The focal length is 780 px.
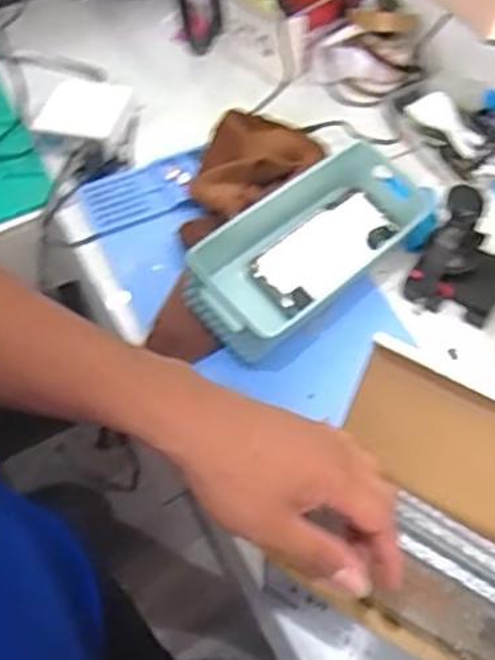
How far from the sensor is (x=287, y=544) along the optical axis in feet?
1.462

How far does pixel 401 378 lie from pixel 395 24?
1.678 ft

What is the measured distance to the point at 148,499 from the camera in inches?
57.99

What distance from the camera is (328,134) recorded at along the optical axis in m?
0.846

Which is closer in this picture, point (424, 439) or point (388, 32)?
point (424, 439)

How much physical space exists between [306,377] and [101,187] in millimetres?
299

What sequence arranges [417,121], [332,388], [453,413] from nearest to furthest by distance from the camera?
1. [453,413]
2. [332,388]
3. [417,121]

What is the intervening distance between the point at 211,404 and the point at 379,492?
0.113 m

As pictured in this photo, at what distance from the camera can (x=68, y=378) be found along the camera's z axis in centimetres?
44.2

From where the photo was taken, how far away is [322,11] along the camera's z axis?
2.954ft

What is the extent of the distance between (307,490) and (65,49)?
71.4 centimetres

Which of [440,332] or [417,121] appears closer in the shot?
[440,332]

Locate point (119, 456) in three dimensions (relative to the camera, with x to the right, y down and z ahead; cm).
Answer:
(-22.9, 22.7, 148.7)

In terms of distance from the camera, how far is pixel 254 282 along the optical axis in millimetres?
709

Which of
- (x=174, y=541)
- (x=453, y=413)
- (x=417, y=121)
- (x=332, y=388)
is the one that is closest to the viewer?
(x=453, y=413)

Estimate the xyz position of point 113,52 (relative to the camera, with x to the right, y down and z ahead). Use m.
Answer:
(-0.163, -0.341, 0.940)

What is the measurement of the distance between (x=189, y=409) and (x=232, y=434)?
0.090 feet

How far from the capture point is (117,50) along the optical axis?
94.4 centimetres

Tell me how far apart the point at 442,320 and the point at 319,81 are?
359 millimetres

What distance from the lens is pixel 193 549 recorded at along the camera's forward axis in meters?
1.417

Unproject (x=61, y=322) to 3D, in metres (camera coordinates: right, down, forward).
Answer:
(-0.104, -0.006, 0.453)

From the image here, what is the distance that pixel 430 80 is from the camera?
87.7 centimetres
